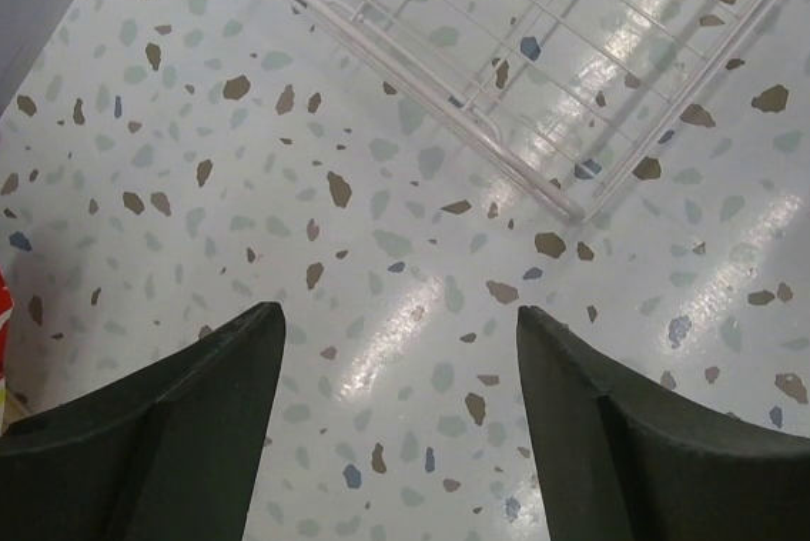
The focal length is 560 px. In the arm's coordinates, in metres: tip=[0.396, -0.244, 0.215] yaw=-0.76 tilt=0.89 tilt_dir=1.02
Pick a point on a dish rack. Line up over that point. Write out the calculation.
Dish rack: pixel (555, 12)
Going straight down, the gripper lands at: (490, 271)
Gap right in the picture ≈ 0.039 m
Gap up in the picture ≈ 0.157 m
Picture right, in the arm's axes = (cos(yaw), sin(yaw)) = (cos(-0.76), sin(-0.76)) = (0.725, -0.689)
Picture up, in the arm's axes = (-sin(yaw), cos(yaw)) = (0.689, 0.725)
Move = gap right * picture right + gap up * picture up = 0.039 * (0.725, -0.689) + 0.157 * (0.689, 0.725) = (0.136, 0.087) m
Target = tip + move = (0.396, -0.244) + (0.136, 0.087) = (0.532, -0.157) m
Distance to move = sqrt(0.136^2 + 0.087^2) = 0.161 m
Lined up before the move (within 0.02 m)? 0.161 >= 0.02, so no
